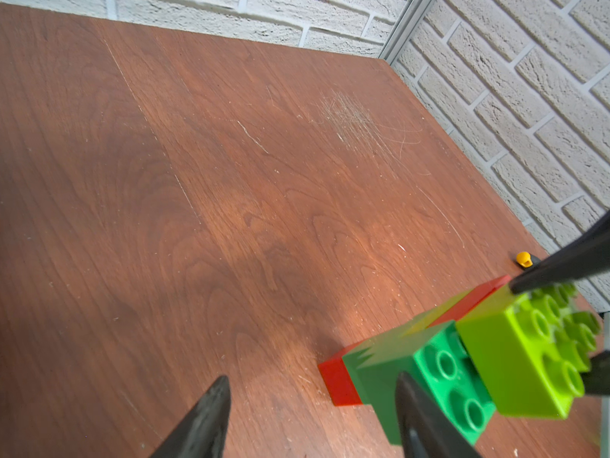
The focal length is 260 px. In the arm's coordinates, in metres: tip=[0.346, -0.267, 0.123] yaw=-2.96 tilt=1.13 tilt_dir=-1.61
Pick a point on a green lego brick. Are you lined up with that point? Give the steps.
Green lego brick: at (528, 339)
Spot straight below the gripper: (250, 403)
Gap right in the image ≈ 0.061 m
Gap up in the image ≈ 0.010 m
Image right, in the arm's axes = (cos(yaw), sin(yaw)) = (cos(-2.96), sin(-2.96)) = (-0.984, -0.181)
Image up, in the arm's axes = (-sin(yaw), cos(yaw)) = (0.181, -0.984)
Move = gap right × image right + gap up × image up = 0.061 × (-0.984, -0.181) + 0.010 × (0.181, -0.984) = (-0.058, -0.021) m
Goal = tip + move = (0.346, -0.267) + (-0.058, -0.021) = (0.288, -0.288) m
Length of the move = √((-0.058)² + (-0.021)²) = 0.062 m
Lined up (within 0.02 m)? 0.062 ≥ 0.02, so no
